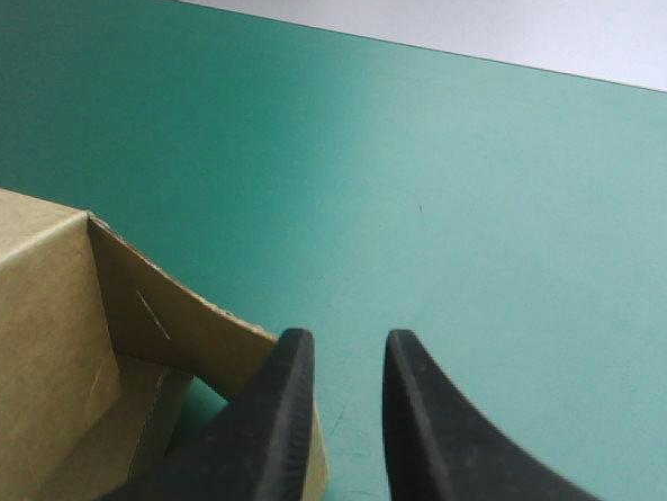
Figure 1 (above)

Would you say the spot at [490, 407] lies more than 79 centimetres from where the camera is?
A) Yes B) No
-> B
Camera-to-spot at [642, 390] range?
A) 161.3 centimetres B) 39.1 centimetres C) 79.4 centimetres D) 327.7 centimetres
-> B
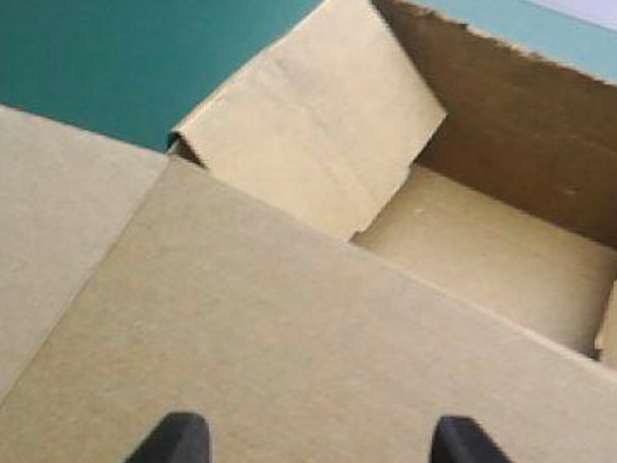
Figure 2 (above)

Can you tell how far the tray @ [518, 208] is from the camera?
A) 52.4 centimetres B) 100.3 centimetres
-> A
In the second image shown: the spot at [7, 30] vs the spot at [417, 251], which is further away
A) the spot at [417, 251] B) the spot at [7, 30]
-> B
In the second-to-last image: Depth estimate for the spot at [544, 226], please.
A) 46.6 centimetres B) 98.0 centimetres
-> A
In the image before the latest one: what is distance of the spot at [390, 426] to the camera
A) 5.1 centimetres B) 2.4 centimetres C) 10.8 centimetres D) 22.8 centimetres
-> C
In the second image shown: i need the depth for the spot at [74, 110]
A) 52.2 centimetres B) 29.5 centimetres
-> A
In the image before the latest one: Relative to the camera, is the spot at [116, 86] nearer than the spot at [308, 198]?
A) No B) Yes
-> A
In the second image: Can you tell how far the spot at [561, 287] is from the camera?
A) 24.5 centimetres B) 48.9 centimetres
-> B
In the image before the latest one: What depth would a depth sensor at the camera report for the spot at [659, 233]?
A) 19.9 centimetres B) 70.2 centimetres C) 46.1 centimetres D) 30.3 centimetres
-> C
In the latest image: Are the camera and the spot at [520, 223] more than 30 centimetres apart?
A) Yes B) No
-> A
